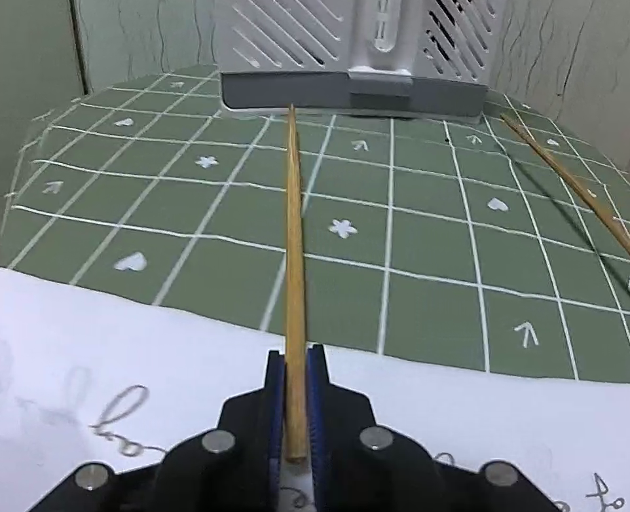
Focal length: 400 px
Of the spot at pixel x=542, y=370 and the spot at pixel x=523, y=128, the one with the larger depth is the spot at pixel x=523, y=128.
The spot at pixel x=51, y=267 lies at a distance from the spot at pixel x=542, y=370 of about 24.5 cm.
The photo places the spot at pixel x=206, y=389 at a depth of 13.9 cm.
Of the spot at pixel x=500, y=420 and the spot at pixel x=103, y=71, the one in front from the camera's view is the spot at pixel x=500, y=420.
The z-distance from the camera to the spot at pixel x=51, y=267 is 17.7 cm.
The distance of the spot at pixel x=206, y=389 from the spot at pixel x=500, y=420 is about 11.4 cm.
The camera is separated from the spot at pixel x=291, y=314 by 14.5 cm.
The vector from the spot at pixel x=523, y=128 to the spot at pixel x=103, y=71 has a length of 88.4 cm.
